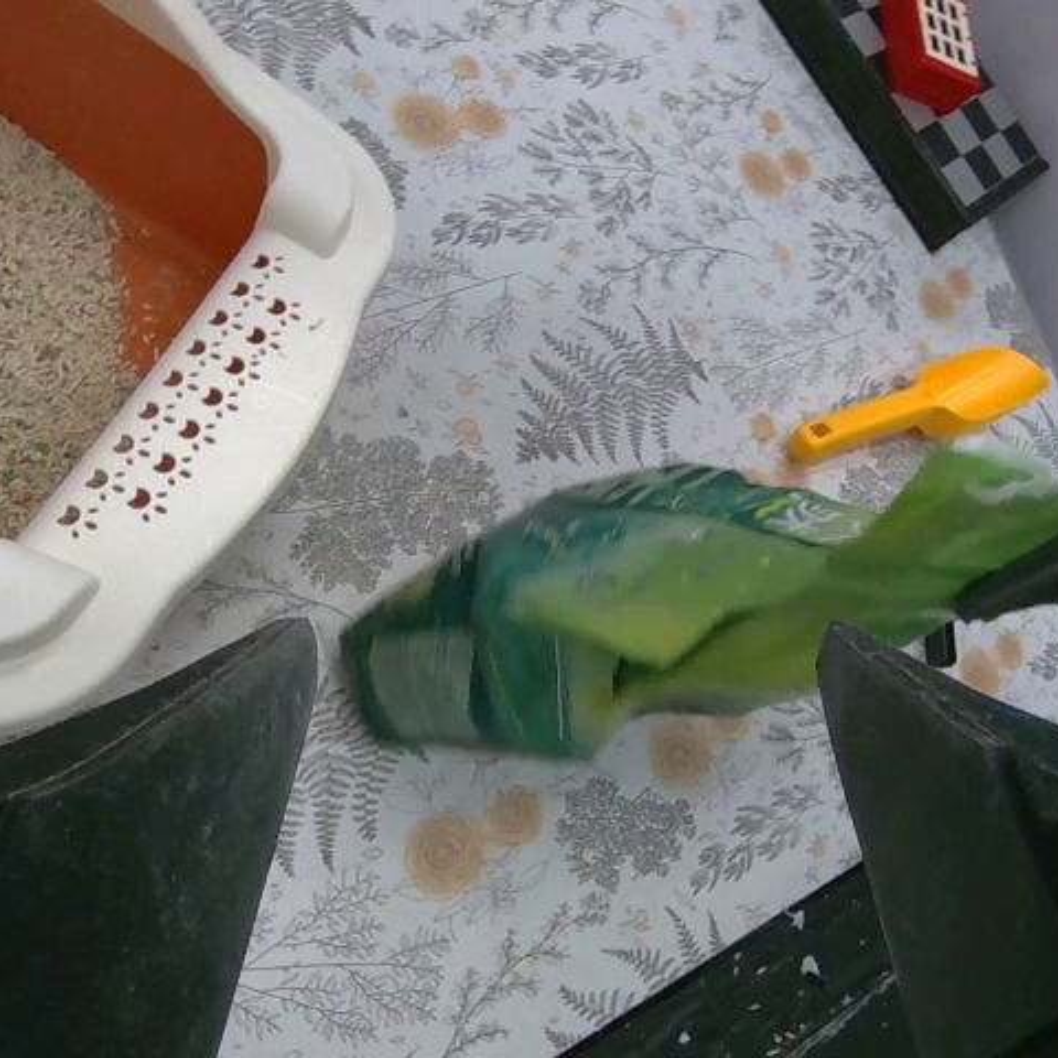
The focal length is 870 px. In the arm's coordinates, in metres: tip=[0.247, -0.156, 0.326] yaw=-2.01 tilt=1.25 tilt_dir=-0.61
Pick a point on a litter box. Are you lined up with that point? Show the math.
Litter box: pixel (256, 219)
Where the gripper would land, going straight down: (283, 761)
Offset right in the picture ≈ -0.051 m
Offset up in the picture ≈ 0.210 m
Picture right, in the arm's axes = (cos(yaw), sin(yaw)) = (cos(-2.01), sin(-2.01)) = (-0.425, -0.905)
Picture up, in the arm's axes = (-sin(yaw), cos(yaw)) = (0.905, -0.425)
Move = offset right × picture right + offset up × picture up = -0.051 × (-0.425, -0.905) + 0.210 × (0.905, -0.425) = (0.212, -0.043) m
New position = tip + move = (0.247, -0.156) + (0.212, -0.043) = (0.459, -0.199) m
Distance to move = √(0.212² + (-0.043)²) = 0.216 m
Lined up (within 0.02 m)? 0.216 ≥ 0.02, so no
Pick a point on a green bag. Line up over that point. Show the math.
Green bag: pixel (673, 589)
Where the gripper would land, going straight down: (283, 761)
Offset right in the picture ≈ 0.068 m
Offset up in the picture ≈ 0.034 m
Picture right, in the arm's axes = (cos(yaw), sin(yaw)) = (cos(-2.01), sin(-2.01)) = (-0.425, -0.905)
Picture up, in the arm's axes = (-sin(yaw), cos(yaw)) = (0.905, -0.425)
Move = offset right × picture right + offset up × picture up = 0.068 × (-0.425, -0.905) + 0.034 × (0.905, -0.425) = (0.002, -0.076) m
New position = tip + move = (0.247, -0.156) + (0.002, -0.076) = (0.249, -0.232) m
Distance to move = √(0.002² + (-0.076)²) = 0.076 m
Lined up already (within 0.02 m)? 0.076 ≥ 0.02, so no
